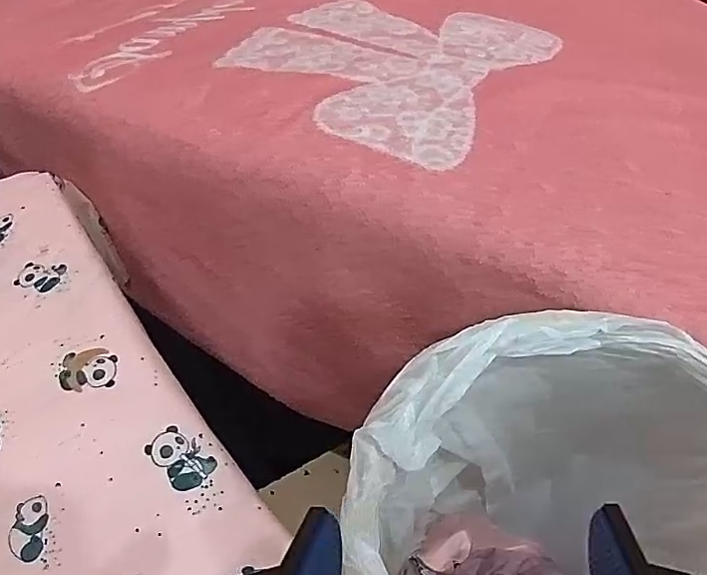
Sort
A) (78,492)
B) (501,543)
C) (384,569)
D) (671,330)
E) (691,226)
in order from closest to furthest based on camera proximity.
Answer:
1. (384,569)
2. (78,492)
3. (671,330)
4. (691,226)
5. (501,543)

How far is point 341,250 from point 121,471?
185 mm

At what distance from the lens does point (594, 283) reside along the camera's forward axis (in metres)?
0.315

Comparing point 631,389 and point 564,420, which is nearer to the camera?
point 631,389

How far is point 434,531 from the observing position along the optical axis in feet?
1.406

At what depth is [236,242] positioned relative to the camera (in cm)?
42.1

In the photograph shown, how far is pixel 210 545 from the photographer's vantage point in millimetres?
244

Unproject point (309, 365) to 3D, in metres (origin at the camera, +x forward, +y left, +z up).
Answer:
(0.449, 0.033, -0.057)

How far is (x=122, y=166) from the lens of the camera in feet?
1.421

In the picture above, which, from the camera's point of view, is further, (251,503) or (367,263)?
(367,263)

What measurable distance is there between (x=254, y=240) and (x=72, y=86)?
0.207 metres

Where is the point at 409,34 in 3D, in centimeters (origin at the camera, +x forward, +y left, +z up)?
(49.1, -4.0, 21.6)

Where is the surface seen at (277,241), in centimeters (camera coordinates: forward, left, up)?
(40.1, 5.0, 3.1)

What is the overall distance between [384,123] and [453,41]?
6.21 inches

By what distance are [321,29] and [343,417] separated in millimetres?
318

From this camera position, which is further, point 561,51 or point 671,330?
point 561,51

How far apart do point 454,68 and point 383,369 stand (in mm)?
237

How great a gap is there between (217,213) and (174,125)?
6.8 cm

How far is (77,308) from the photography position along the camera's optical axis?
1.093 feet

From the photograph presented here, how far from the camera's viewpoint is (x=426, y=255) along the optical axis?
0.350m

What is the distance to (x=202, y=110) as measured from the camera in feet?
1.302

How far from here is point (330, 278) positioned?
1.290ft

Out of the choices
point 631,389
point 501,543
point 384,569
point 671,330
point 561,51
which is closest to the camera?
point 384,569
